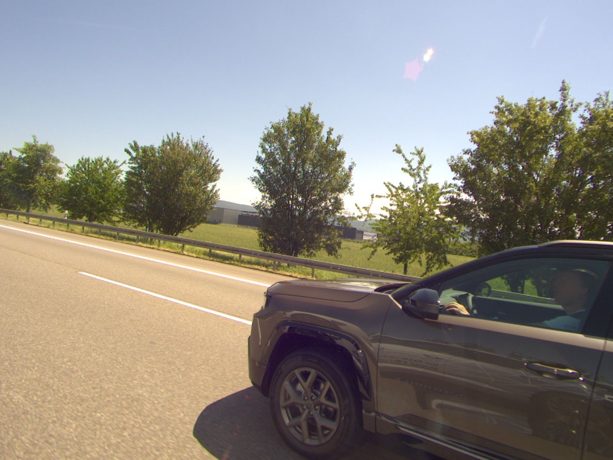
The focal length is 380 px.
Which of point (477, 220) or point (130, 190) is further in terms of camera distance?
point (130, 190)

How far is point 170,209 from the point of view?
2633 centimetres

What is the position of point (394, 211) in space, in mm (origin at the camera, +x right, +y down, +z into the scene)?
(4379, -888, 18580)

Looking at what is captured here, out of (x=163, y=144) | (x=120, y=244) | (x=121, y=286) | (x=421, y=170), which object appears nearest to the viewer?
(x=121, y=286)

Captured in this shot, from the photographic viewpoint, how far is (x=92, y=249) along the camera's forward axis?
1581cm

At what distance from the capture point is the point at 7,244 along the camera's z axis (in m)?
13.7

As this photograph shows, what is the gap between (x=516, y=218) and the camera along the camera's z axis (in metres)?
14.5

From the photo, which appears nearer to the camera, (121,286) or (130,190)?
(121,286)

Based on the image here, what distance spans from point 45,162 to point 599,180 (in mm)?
47493

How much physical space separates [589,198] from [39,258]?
19.7 meters

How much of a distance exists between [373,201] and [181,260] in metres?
10.3

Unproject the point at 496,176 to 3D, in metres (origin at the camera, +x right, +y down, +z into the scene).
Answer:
(7.97, -2.14, 15.50)

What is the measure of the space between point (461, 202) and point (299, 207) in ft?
26.3

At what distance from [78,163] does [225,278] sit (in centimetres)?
3040

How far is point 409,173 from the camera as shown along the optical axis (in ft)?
56.7

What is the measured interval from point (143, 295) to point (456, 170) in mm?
14015

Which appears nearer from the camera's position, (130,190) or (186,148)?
(186,148)

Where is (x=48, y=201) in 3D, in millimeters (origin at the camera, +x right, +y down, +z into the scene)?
(-28261, -2951, 43090)

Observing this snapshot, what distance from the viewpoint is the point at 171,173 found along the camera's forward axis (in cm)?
2598

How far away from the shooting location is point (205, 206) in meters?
26.4

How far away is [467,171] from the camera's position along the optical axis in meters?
16.3

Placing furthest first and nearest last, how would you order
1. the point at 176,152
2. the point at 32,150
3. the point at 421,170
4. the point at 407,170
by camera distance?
the point at 32,150 > the point at 176,152 > the point at 421,170 > the point at 407,170

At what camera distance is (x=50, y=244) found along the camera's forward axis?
15.6 metres
